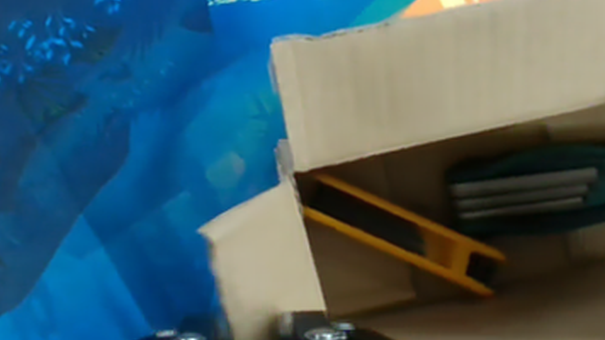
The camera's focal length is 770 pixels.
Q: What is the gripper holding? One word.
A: Nothing
Q: distance from camera to the spot at pixel (138, 19)?
A: around 43.3 cm
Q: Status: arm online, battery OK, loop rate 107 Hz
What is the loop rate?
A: The loop rate is 107 Hz.
Q: What's the as-the-crow-flies distance from the spot at pixel (141, 63) to the box at (527, 68)?
A: around 22.8 cm
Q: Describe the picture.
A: An open cardboard box on a blue patterned surface holds a yellow-orange object with dark sections and a dark green object with grey stripes.
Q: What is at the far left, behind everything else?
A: A blue patterned surface
Q: Hey, which is nearer the camera, the spot at pixel (141, 63) or the box at (527, 68)?
A: the box at (527, 68)
Q: Looking at this photo, what's the depth of the spot at pixel (60, 315)?
A: around 44.4 cm
